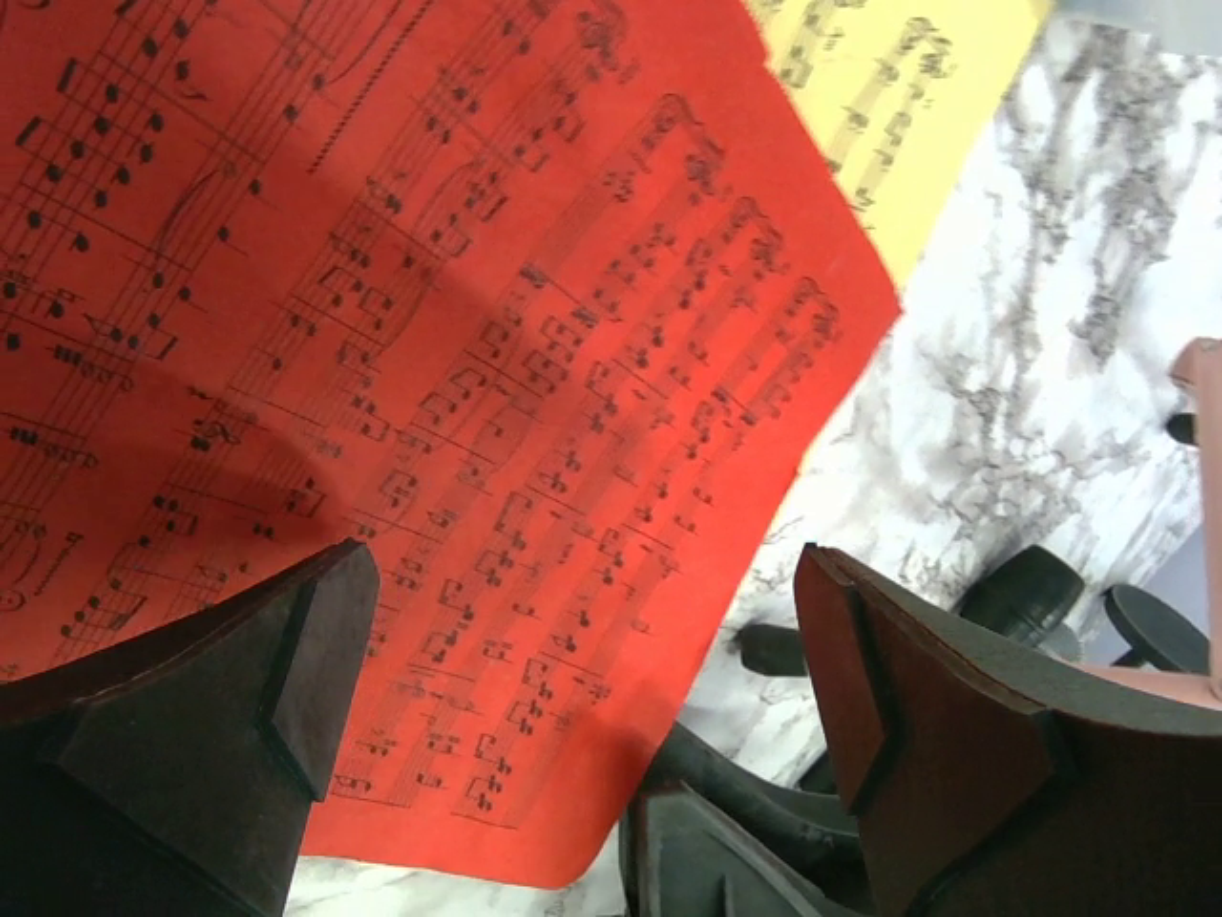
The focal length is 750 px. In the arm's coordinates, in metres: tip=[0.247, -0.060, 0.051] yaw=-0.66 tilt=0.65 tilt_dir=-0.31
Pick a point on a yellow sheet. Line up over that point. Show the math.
Yellow sheet: at (898, 85)
Spot straight below the gripper: (497, 471)
Error right in the image ≈ 0.114 m
Error up in the image ≈ 0.068 m
Image right, in the arm's axes = (cos(yaw), sin(yaw)) = (cos(-0.66), sin(-0.66)) = (0.790, -0.613)
Image up, in the arm's axes = (-sin(yaw), cos(yaw)) = (0.613, 0.790)
Move = error right · image right + error up · image up = 0.114 · (0.790, -0.613) + 0.068 · (0.613, 0.790) = (0.132, -0.016) m
New position = tip + move = (0.247, -0.060) + (0.132, -0.016) = (0.379, -0.076) m
Length of the move = √(0.132² + (-0.016)²) = 0.133 m
Lined up before moving (within 0.02 m)? 0.133 ≥ 0.02, so no
